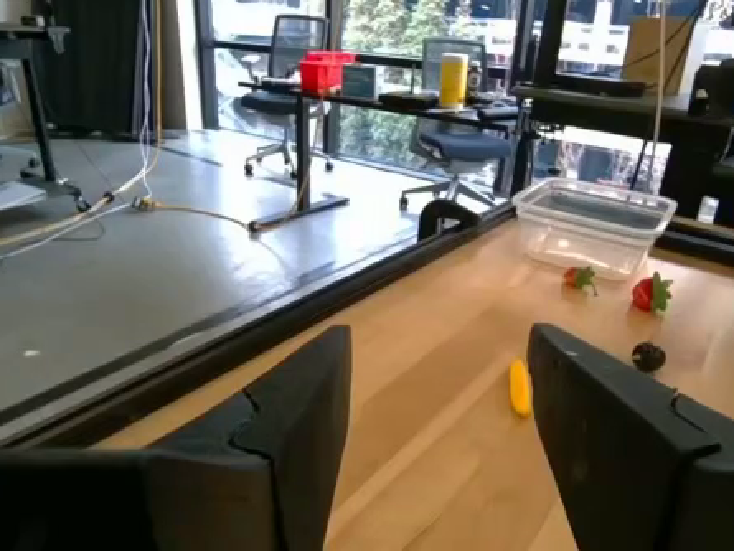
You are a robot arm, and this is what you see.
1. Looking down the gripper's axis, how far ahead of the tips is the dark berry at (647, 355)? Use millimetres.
roughly 294 mm
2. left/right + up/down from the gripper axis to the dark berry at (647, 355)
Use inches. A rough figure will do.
8 in to the right / 7 in down
